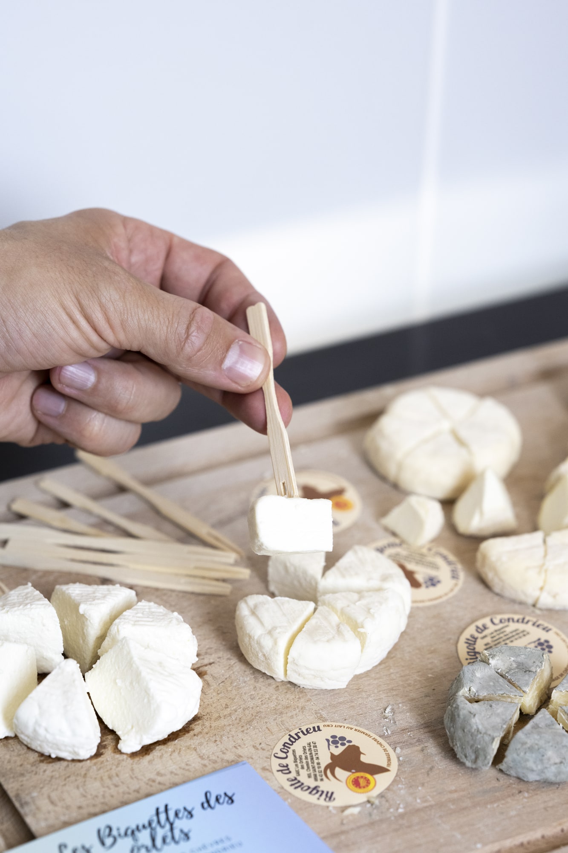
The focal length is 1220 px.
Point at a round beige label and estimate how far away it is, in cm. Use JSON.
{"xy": [333, 763], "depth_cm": 43.1}
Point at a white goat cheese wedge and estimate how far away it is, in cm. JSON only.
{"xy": [142, 693], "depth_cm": 42.8}
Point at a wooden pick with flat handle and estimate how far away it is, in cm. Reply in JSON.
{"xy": [272, 409], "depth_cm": 48.6}
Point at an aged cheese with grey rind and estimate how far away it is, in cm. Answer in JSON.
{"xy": [478, 728], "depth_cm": 42.2}
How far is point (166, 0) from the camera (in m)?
0.581
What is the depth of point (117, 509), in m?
0.577
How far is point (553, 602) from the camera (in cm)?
50.0
